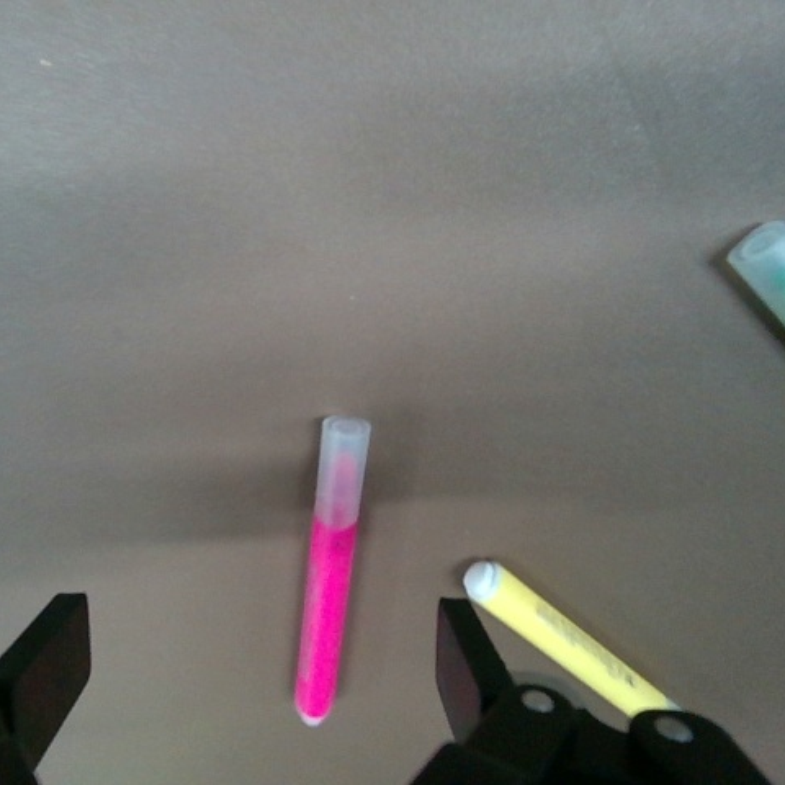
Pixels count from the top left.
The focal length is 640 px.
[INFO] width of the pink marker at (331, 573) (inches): 0.7
